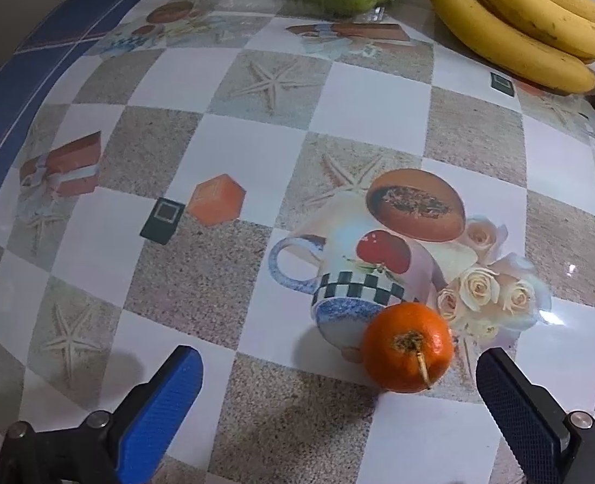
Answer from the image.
**Question:** Work out which of the stemmed orange at (408, 346) and the surface at (245, 163) is closer to the camera.
**Answer:** stemmed orange at (408, 346)

**Question:** Compute the depth of the surface at (582, 279) in camera coordinates. (Unit: mm) No need to be exact. Leave out the unit.
**Answer:** 138

**Question:** Determine whether the surface at (454, 360) is positioned farther from the camera than the surface at (222, 206). Write 1 for yes and 0 for no.
**Answer:** 0

**Question:** How far do you reckon the stemmed orange at (408, 346) is from the surface at (394, 407) in mm? No need to be exact. Leave out the unit.
**Answer:** 41

**Question:** Find the distance between the surface at (327, 176) and the surface at (245, 163). (Unit: mm) No need to be exact. Leave out the unit.
**Answer:** 45

**Question:** Could you check which is nearer to the camera, the surface at (327, 176) or the surface at (394, 407)?
**Answer:** surface at (394, 407)

**Question:** Is distance camera to the surface at (498, 136) smaller than 300 mm? Write 1 for yes and 0 for no.
**Answer:** 1

